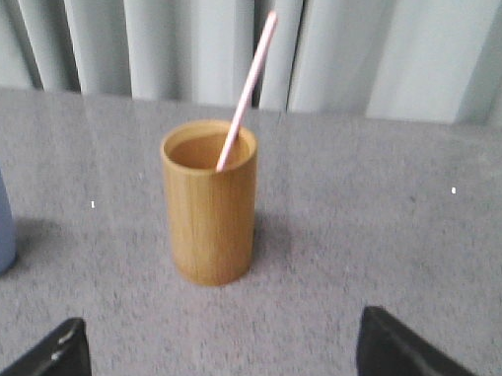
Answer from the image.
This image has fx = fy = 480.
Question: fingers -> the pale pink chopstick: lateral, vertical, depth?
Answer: 3.7cm to the right, 8.1cm up, 32.9cm forward.

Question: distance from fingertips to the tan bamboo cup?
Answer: ~27.3cm.

